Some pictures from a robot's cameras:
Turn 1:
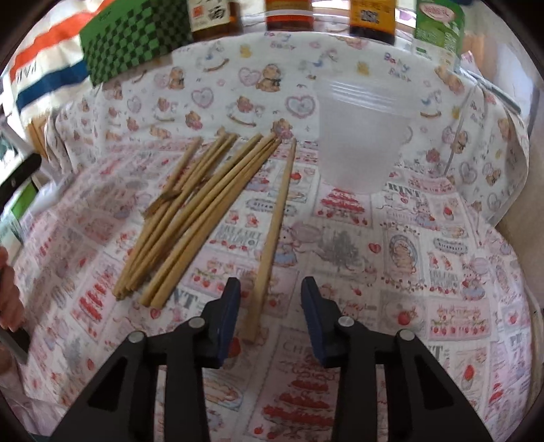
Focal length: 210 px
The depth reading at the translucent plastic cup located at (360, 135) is 0.138m.
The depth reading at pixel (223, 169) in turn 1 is 0.208m.
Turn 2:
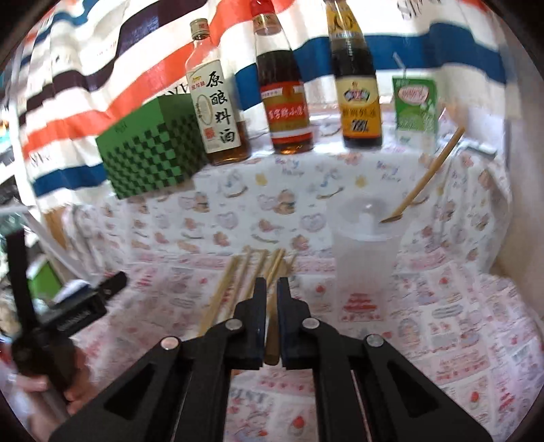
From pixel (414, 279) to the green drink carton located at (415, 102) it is 0.241m.
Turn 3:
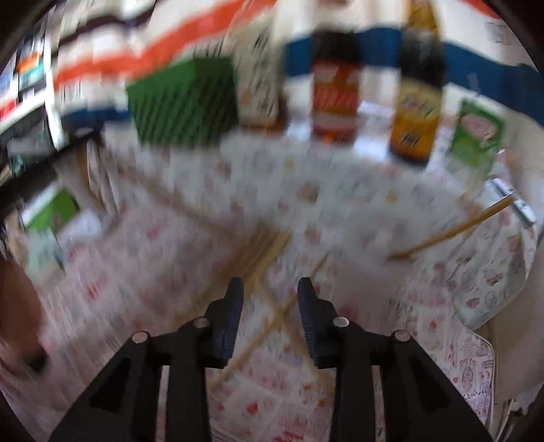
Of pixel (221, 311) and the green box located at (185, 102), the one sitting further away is the green box located at (185, 102).
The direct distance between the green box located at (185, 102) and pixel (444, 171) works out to 0.341m.
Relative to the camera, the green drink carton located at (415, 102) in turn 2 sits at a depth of 0.191m.
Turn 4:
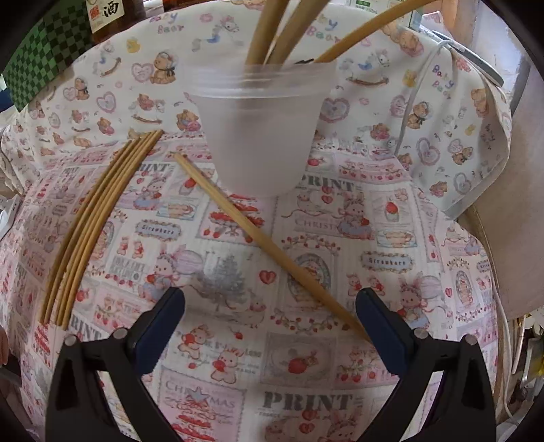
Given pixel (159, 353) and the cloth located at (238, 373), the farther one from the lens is the cloth located at (238, 373).
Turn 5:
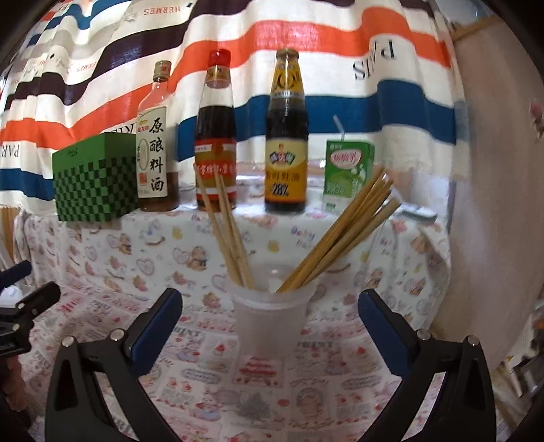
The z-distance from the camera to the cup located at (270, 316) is 0.181m.
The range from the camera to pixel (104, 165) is 0.212m.
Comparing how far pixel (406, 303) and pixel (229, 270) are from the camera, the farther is pixel (406, 303).
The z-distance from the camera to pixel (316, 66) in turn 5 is 0.244m.
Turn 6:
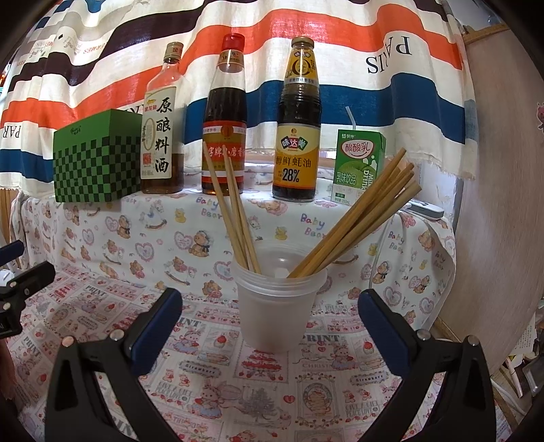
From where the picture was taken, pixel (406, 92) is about 0.172m away.
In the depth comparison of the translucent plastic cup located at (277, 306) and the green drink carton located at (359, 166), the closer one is the translucent plastic cup.
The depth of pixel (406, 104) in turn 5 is 0.176m.
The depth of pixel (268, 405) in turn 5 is 0.148m.
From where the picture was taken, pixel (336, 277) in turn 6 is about 0.278m away.
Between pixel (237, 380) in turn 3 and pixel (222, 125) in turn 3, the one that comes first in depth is pixel (237, 380) in turn 3.
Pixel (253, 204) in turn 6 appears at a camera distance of 0.250m.
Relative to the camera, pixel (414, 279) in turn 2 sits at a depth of 0.221m.
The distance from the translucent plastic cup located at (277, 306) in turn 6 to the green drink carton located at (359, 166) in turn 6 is 0.206m.
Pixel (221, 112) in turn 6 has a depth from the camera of 0.240m.
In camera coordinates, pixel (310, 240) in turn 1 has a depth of 0.154m.
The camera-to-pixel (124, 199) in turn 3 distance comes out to 0.486m.
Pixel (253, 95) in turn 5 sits 0.260m from the camera.
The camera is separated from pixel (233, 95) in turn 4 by 0.079m.
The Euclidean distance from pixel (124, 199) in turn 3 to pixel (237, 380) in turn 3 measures 0.554m.
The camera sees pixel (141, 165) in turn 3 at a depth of 0.370m.
